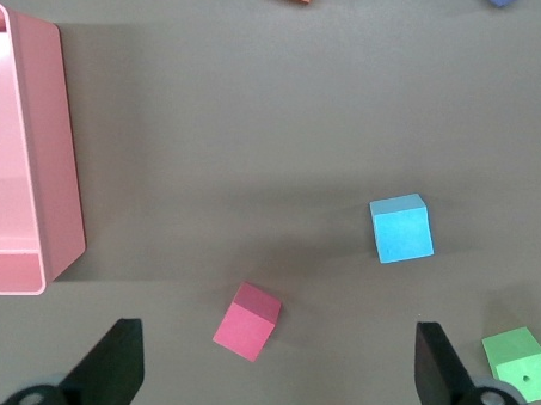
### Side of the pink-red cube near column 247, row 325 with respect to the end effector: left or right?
left

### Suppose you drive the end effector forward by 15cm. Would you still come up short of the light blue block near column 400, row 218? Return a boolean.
true

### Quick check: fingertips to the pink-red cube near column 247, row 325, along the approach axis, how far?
approx. 38.2cm

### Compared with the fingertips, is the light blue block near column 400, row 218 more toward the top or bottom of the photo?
top

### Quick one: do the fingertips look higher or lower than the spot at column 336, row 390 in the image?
higher

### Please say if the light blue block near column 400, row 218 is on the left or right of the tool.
right

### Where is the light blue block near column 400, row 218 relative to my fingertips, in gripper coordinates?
11.2cm to the right, 3.9cm down, 36.1cm forward

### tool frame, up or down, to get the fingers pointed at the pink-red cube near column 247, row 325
down

